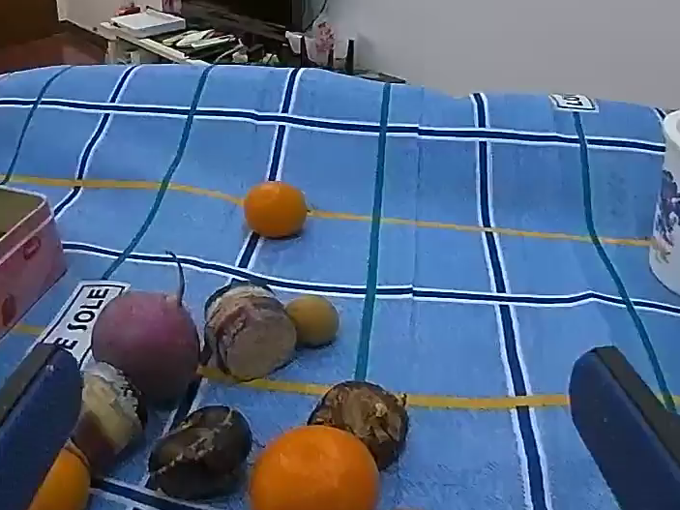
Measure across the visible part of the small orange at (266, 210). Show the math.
True size ≈ 4.1 cm
Edge pixels: (244, 210), (307, 210)
Apparent size = 307 − 244 = 63 px
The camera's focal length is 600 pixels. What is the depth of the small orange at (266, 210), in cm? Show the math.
Depth = focal length × true size / apparent size = 600 × 4.1 / 63 = 39.0 cm
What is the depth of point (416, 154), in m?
0.433
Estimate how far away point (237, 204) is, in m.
0.416
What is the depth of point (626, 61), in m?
1.205
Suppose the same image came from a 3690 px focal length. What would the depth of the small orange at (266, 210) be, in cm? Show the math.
Depth = focal length × true size / apparent size = 3690 × 4.1 / 63 = 240.1 cm
